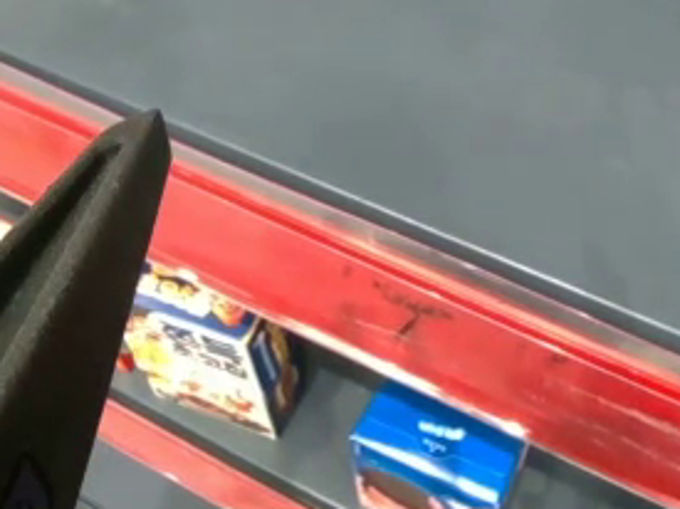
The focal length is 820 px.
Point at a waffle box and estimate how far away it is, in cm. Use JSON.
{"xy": [438, 463], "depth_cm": 46.4}
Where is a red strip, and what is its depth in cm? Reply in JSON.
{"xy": [614, 413], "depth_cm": 25.1}
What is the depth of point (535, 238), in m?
0.253
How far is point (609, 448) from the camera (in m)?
0.261
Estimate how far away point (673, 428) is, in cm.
24.3
